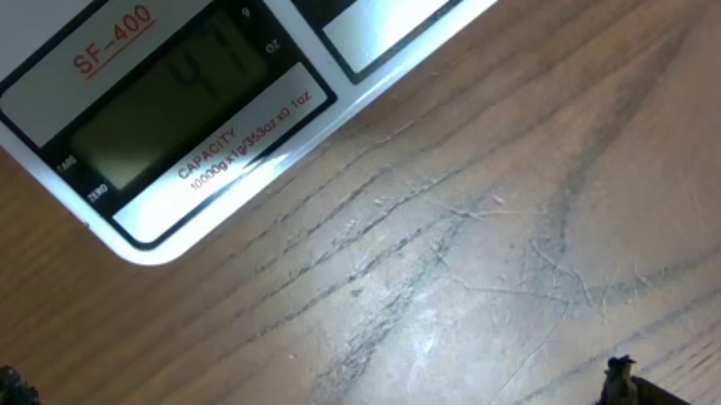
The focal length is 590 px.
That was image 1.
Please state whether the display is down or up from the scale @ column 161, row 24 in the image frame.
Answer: down
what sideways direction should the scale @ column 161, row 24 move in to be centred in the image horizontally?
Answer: right
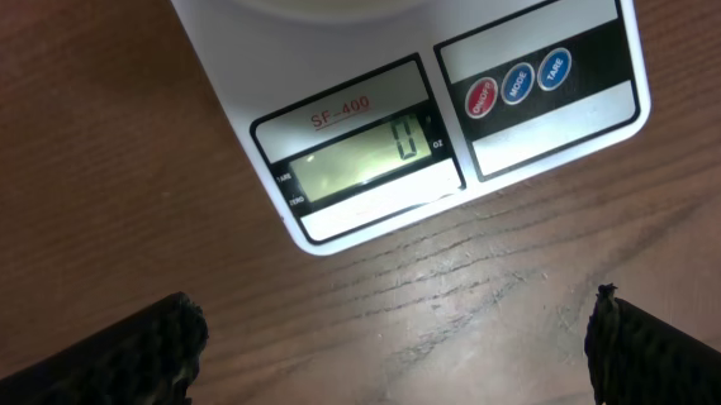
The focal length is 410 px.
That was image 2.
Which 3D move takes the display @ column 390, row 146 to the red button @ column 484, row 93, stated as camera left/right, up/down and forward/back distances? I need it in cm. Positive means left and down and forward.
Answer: -3.5, -1.9, -0.4
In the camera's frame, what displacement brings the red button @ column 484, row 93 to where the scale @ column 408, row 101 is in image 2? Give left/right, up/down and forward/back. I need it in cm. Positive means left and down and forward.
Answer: 2.8, 0.3, -0.1
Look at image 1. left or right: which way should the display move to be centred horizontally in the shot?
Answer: right
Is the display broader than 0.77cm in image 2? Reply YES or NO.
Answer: YES
